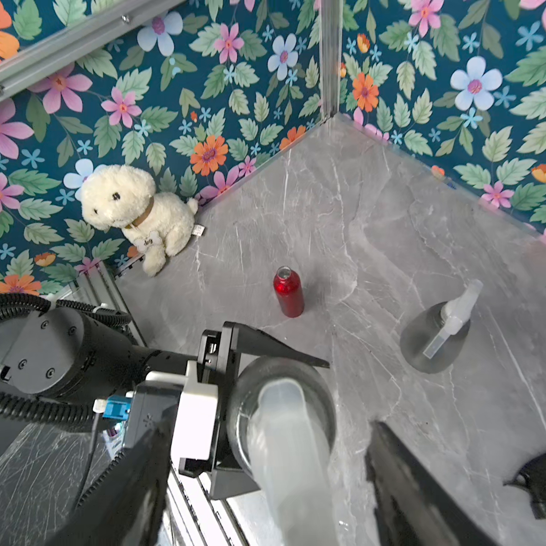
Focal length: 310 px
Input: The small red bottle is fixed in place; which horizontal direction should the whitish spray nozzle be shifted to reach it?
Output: left
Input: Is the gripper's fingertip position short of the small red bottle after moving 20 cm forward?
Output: Yep.
